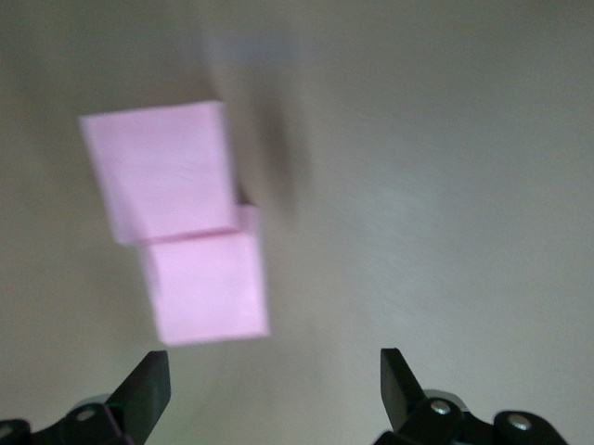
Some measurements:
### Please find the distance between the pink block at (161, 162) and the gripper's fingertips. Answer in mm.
105 mm.

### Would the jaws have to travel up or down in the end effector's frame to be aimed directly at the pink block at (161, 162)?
Up.

